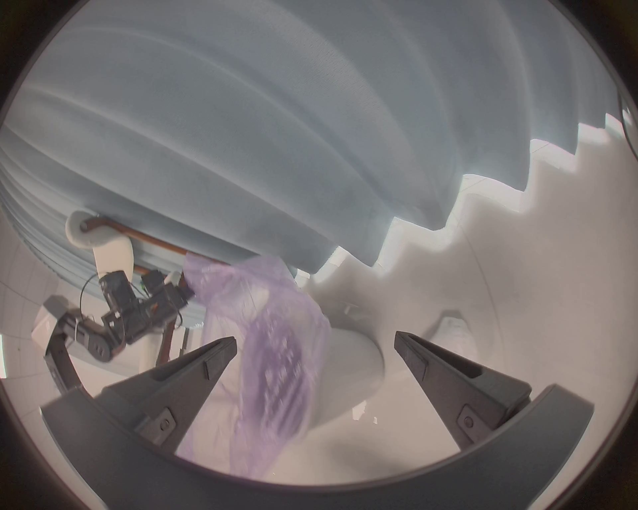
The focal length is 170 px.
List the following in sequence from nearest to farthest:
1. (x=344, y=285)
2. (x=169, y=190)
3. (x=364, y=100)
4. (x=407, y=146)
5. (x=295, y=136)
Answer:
(x=364, y=100)
(x=407, y=146)
(x=295, y=136)
(x=169, y=190)
(x=344, y=285)

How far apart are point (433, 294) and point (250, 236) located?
1.403ft

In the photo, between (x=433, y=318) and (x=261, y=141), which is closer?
(x=261, y=141)

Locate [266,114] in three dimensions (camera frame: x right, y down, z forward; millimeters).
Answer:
(-70, -190, 186)

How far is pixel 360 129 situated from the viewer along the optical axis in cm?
17.6

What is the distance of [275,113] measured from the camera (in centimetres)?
19.1

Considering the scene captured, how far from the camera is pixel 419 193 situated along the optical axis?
240mm

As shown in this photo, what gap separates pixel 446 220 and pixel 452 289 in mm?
134

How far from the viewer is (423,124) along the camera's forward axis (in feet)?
0.538

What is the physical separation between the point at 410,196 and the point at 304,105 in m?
0.213

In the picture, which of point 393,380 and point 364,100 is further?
point 393,380

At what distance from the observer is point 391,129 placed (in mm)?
154

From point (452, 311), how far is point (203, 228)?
1.757 ft

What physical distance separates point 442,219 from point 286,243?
0.367 m

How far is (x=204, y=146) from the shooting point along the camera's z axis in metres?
0.162

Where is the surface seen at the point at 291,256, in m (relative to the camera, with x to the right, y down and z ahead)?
(-0.075, 0.003, 0.484)

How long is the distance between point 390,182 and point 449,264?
0.209 metres

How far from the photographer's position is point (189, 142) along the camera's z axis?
0.498 ft

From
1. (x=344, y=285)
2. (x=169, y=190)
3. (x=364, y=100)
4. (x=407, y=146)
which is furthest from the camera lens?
(x=344, y=285)

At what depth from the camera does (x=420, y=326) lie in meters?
0.300

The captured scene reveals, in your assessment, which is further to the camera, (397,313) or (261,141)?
(397,313)

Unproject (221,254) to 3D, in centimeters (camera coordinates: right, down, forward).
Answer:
(-28.6, -0.1, 46.7)

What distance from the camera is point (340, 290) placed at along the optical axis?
50.2 centimetres
